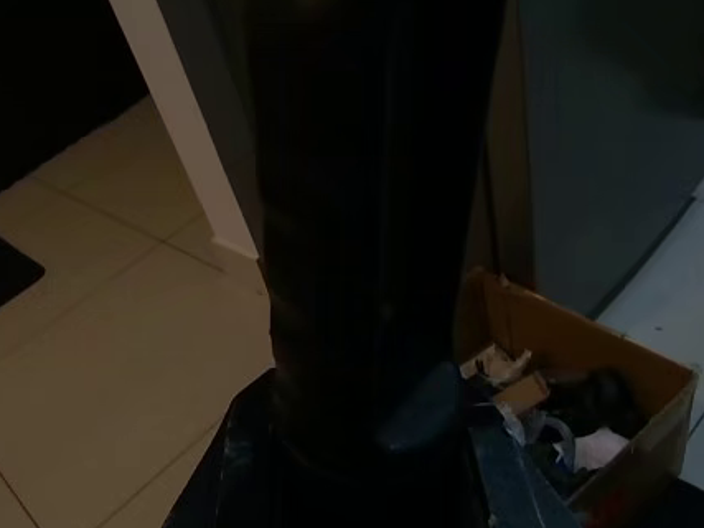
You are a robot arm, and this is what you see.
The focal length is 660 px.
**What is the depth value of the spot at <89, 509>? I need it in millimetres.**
913 millimetres

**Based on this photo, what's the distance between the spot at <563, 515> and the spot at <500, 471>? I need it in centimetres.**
0.8 centimetres

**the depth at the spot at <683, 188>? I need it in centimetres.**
108.8 centimetres

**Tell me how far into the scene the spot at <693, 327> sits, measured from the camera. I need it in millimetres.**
954 millimetres

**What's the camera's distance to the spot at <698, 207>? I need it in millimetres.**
1162 millimetres

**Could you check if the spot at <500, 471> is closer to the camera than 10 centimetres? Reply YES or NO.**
YES

